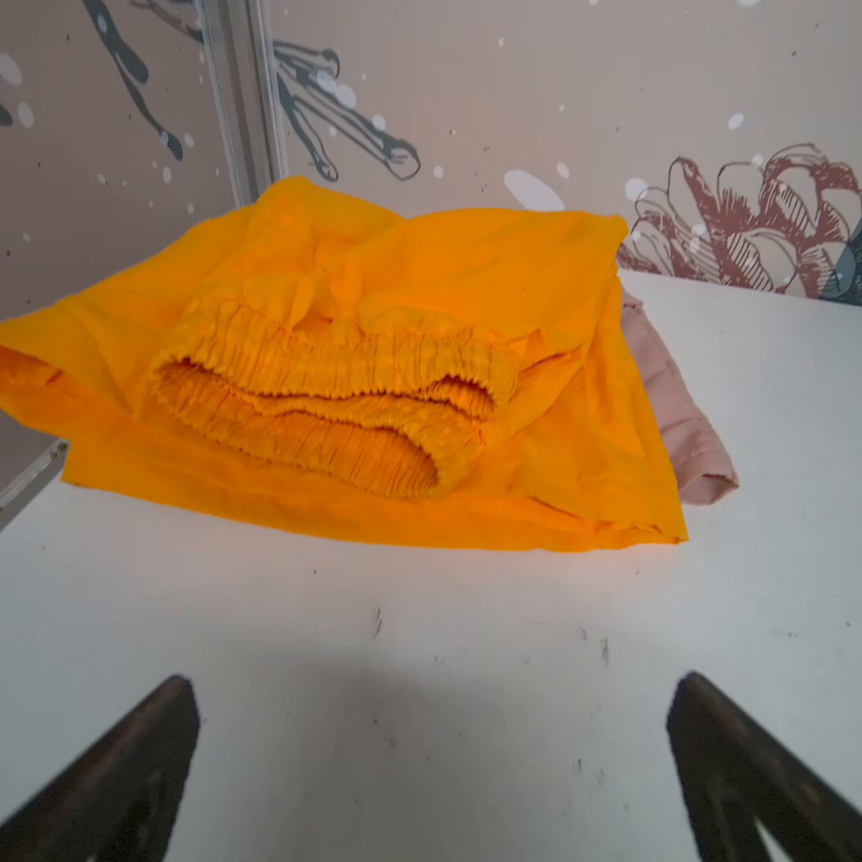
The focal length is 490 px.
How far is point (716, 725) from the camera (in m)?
0.08
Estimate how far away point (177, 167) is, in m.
0.40
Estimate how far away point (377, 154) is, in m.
0.47
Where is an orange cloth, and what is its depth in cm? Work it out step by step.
Position in the image: (345, 372)
Edge pixels: (11, 320), (647, 399)
Apparent size = √((647 - 11)² + (399 - 320)²) = 641 px
Physical size ≈ 30.5 cm
Depth = focal length × physical size / apparent size = 490 × 30.5 / 641 = 23.3 cm
